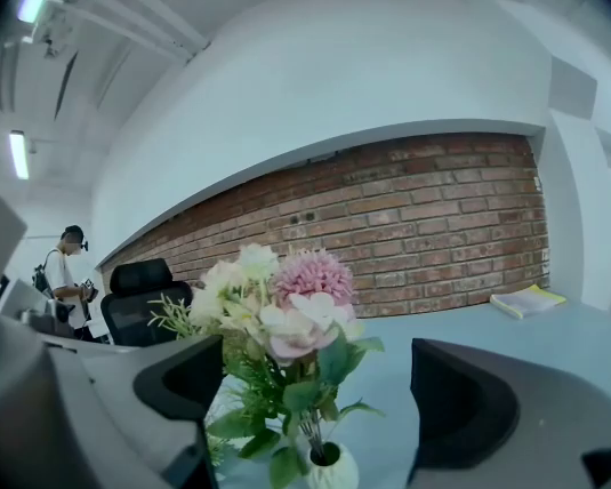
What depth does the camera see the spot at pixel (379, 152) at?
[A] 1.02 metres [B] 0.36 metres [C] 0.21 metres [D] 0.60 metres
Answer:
D
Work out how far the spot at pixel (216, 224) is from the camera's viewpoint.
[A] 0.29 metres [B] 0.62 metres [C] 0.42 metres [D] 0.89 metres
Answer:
D
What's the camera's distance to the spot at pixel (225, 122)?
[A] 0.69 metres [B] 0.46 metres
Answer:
A
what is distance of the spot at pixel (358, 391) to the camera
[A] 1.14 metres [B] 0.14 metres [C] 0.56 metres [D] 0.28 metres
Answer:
D
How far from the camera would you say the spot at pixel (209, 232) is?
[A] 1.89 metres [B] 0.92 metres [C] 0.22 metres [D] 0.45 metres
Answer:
B
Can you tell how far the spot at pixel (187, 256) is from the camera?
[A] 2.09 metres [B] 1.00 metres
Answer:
B
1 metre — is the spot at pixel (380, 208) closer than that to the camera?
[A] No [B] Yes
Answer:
B
